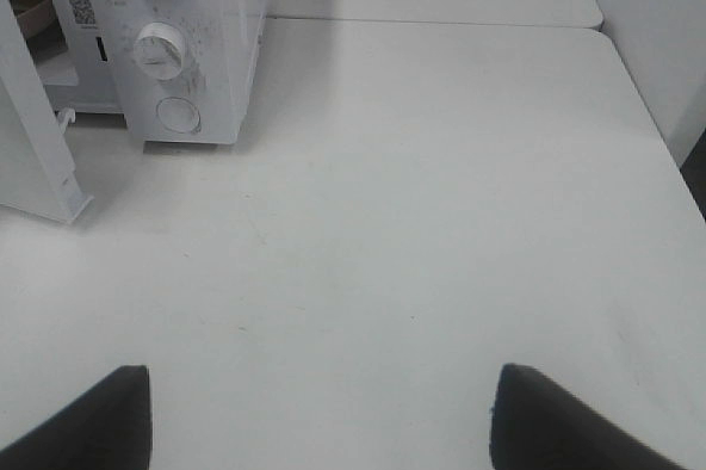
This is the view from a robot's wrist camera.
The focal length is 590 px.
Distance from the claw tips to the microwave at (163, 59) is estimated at 0.38 m.
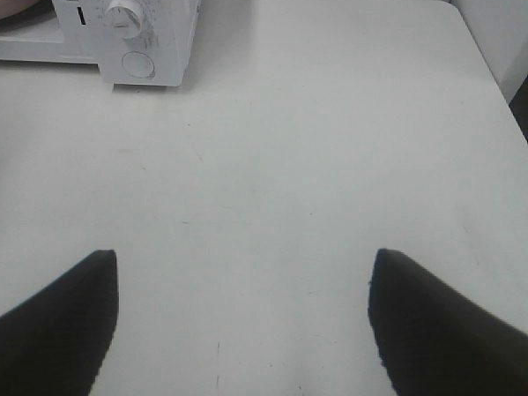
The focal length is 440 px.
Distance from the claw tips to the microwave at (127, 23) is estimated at 0.38 m.
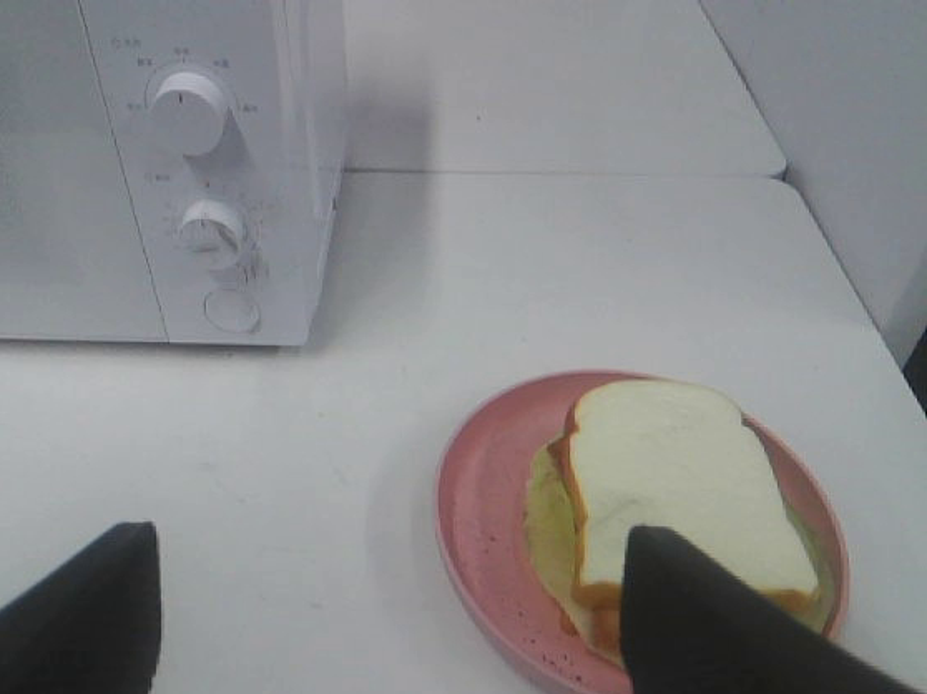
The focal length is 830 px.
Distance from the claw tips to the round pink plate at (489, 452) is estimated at 0.37 m.
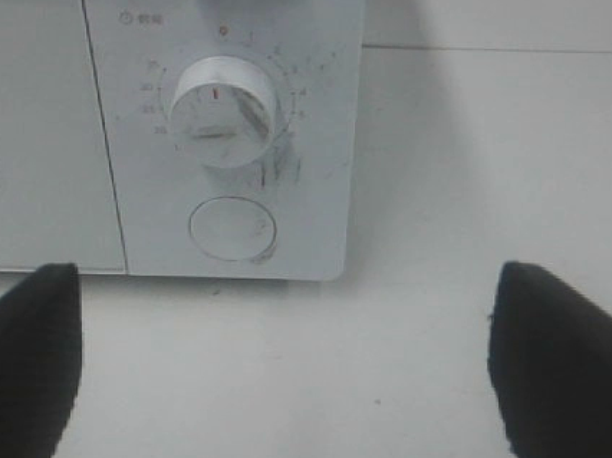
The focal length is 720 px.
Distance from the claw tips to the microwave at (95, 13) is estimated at 0.15 m.
